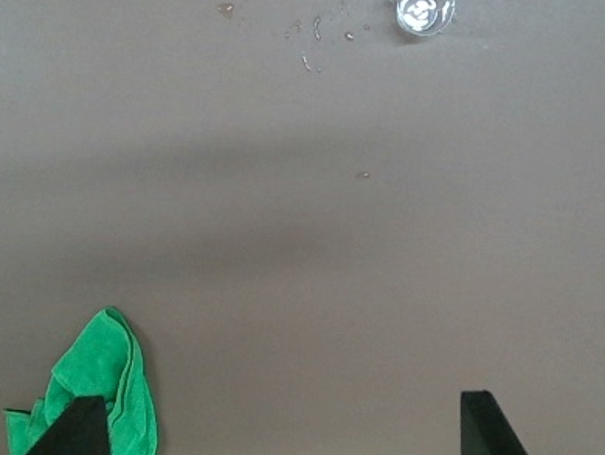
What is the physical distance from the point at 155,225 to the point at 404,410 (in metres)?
0.343

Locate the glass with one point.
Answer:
(422, 11)

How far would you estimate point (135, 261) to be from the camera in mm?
659

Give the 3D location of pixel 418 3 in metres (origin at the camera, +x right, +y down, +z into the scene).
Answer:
(0.112, -0.216, 0.562)

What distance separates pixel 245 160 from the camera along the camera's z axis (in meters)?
0.618

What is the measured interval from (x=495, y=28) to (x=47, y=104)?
45.8 centimetres

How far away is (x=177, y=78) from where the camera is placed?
600 millimetres

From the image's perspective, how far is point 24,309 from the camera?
0.685 metres

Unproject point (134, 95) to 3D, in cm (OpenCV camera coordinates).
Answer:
(-17.1, -13.4, 60.8)

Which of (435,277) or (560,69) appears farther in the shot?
(435,277)

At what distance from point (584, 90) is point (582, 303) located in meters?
0.226

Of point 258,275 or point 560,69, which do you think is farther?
point 258,275

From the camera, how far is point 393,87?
586 mm

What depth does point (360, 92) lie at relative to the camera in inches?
23.23

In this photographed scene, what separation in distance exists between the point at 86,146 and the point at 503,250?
44.9 centimetres

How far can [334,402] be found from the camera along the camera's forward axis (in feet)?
2.267

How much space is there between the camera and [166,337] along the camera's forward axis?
0.682 m

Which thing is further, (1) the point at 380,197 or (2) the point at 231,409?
(2) the point at 231,409
